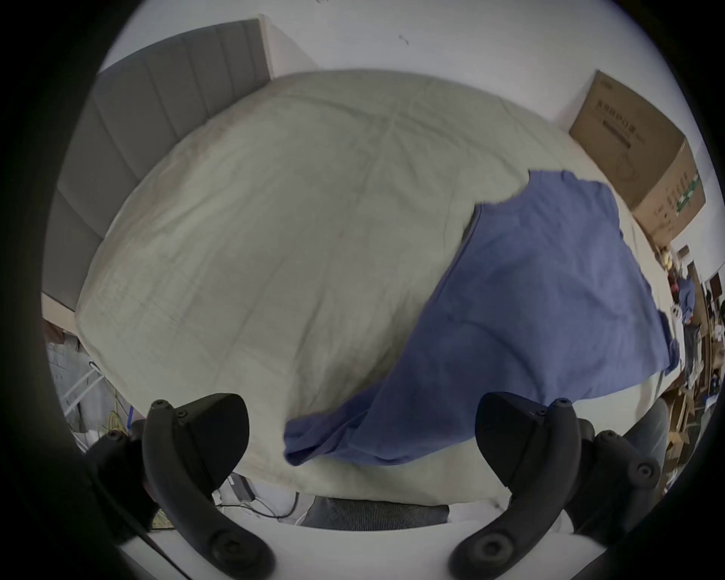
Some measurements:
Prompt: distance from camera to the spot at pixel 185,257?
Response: about 7.1 inches

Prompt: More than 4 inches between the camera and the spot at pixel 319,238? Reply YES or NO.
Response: YES

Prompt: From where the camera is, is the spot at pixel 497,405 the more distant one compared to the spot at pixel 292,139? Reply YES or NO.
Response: NO

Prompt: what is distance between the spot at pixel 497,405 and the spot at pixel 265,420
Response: about 5.7 inches

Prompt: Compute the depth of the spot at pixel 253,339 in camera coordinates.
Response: about 5.8 inches

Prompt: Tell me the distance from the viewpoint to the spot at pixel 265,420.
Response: about 4.9 inches

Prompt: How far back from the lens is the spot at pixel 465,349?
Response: about 5.7 inches

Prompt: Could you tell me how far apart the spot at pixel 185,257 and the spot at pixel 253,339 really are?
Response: about 5.3 inches

